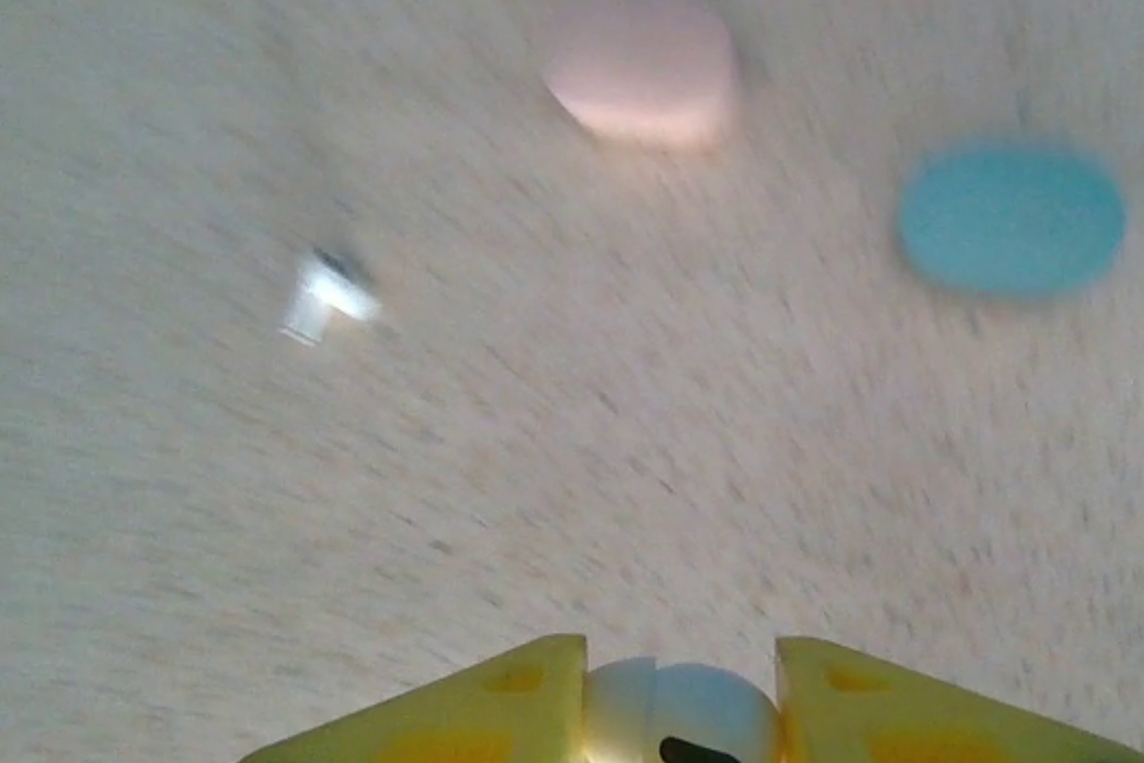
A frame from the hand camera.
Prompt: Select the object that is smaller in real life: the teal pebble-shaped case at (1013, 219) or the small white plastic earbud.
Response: The small white plastic earbud

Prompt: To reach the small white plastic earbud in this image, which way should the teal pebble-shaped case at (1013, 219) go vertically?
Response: Down

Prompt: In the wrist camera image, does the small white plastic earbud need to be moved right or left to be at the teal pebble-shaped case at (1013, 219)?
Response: Right

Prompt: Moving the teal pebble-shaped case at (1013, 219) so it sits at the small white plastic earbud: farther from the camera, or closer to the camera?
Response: Closer

